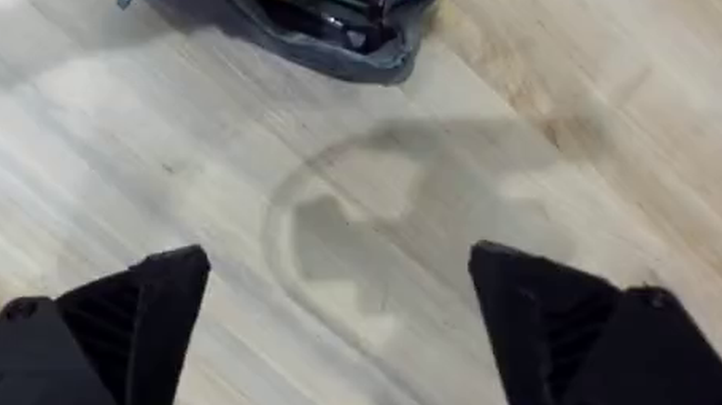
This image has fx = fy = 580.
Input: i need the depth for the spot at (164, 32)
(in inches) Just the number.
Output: 17.2
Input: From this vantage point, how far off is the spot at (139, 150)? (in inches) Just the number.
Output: 17.7
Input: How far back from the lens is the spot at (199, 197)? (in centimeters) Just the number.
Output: 45.5
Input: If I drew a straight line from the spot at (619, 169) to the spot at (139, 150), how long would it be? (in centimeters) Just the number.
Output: 37.0
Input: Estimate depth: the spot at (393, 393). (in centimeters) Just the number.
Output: 48.0
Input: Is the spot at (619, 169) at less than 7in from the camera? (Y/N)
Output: N
